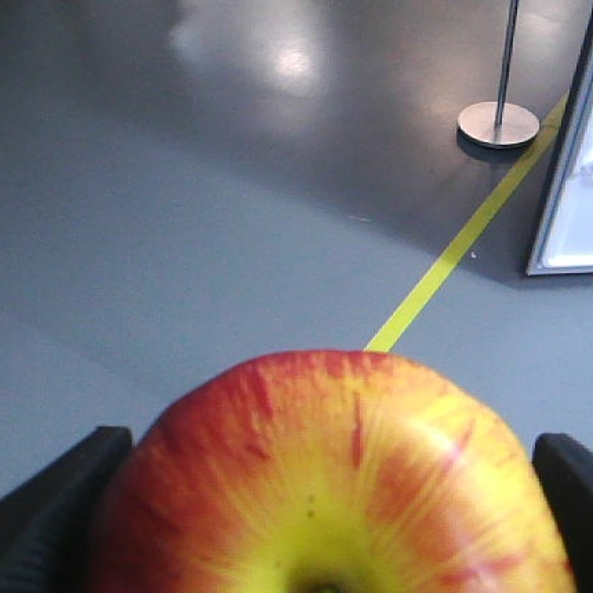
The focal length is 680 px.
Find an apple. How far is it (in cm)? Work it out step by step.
Location: (327, 506)
Edges: (98, 506), (546, 506)
Size in the image = 546 - 98 = 448 px
Actual size ≈ 6.2 cm
Distance from the camera = focal length · actual size / size in the image = 680 · 6.2 / 448 = 9.4 cm
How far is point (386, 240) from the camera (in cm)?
194.6
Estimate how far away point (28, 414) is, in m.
1.535
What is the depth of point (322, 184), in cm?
214.9
